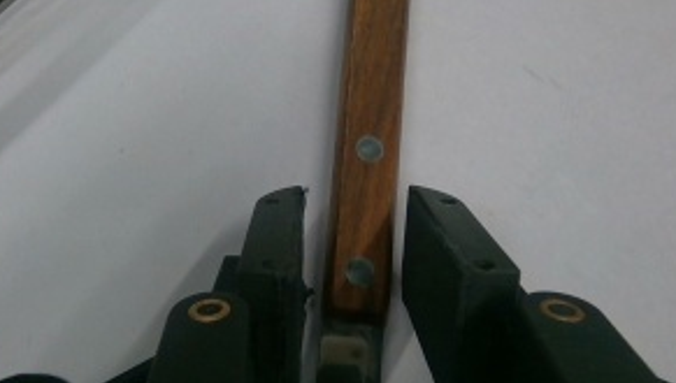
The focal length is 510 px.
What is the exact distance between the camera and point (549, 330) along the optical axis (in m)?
0.06

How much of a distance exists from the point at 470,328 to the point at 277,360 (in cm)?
2.7

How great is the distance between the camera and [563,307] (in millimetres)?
69

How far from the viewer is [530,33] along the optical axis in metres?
0.14

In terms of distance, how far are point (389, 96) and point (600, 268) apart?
6.3 cm

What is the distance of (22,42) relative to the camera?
128mm

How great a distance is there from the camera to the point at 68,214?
0.11 metres

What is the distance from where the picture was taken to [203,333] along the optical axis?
0.06m

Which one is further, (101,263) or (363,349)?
(101,263)

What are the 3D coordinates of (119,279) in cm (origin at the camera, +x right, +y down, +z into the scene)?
(-4.8, 1.9, 10.7)

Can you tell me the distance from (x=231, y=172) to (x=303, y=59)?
37 millimetres

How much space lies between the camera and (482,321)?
7.0 cm

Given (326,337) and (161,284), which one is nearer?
(326,337)

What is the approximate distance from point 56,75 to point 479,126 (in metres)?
0.11

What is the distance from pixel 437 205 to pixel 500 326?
0.02m

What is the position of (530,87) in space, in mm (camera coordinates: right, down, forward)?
(50, -27, 135)

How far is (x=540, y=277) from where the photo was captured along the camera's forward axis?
11.6cm

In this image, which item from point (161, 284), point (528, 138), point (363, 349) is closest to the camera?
point (363, 349)

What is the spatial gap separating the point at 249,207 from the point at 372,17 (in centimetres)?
5.1

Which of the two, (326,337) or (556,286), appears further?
(556,286)

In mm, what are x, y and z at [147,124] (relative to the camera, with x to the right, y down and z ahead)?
(-47, -17, 122)

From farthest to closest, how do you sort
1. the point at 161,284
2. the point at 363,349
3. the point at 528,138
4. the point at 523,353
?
the point at 528,138 > the point at 161,284 > the point at 363,349 > the point at 523,353

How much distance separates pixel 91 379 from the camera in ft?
0.33
